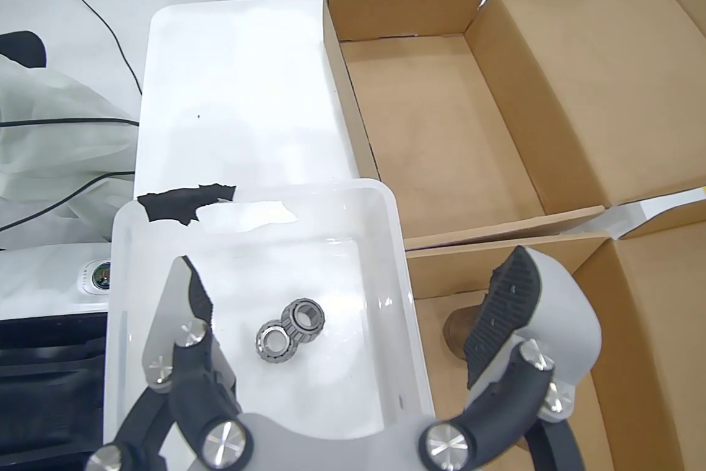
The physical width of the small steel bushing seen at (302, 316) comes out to 3.5 cm.
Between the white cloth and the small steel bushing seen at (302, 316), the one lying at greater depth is the white cloth.
